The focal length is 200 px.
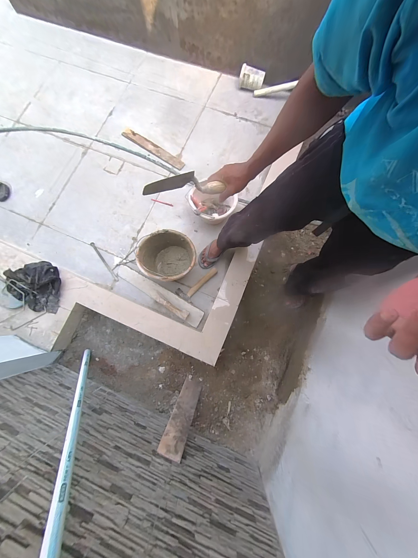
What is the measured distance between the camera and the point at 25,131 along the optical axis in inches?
52.07

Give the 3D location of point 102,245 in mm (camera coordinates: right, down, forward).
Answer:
(-640, -200, 1189)

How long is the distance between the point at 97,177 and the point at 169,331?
1095 millimetres

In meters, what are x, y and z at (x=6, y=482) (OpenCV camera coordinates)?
(-0.504, 0.507, 0.486)

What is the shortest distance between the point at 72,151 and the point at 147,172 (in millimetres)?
522

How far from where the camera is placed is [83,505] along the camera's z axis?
504 mm

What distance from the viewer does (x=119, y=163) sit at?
127.9 cm

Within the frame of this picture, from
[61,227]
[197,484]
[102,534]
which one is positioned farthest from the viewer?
[61,227]

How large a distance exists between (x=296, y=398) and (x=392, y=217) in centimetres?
86.6

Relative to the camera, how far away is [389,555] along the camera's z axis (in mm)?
365

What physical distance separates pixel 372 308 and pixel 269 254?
0.605 meters

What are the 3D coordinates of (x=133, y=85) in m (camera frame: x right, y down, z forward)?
(-0.529, -1.348, 1.393)

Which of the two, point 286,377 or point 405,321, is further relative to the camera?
point 286,377

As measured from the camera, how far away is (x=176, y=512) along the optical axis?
574mm

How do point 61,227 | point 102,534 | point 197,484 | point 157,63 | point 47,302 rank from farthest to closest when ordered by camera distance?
point 157,63 → point 61,227 → point 47,302 → point 197,484 → point 102,534

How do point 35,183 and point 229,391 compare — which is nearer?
point 229,391

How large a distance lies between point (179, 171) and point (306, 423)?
1.434 meters

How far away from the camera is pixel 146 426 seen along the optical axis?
2.900 ft

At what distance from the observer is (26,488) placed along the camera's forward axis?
489 mm

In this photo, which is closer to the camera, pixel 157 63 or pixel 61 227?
pixel 61 227

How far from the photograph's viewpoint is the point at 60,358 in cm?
105.3

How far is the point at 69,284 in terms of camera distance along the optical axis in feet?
3.428

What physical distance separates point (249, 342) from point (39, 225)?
143.8 centimetres
